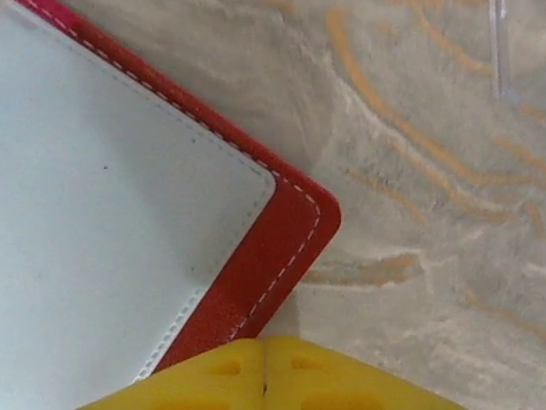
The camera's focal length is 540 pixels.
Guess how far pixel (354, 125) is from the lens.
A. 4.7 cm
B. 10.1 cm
B.
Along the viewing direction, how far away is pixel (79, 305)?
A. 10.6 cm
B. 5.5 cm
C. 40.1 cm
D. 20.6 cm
A.
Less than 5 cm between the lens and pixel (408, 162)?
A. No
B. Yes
A.
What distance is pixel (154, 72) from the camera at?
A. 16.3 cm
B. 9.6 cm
B.
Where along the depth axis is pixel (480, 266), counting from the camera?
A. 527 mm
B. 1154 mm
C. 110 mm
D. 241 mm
C.
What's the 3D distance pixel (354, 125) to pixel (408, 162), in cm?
1.3 cm
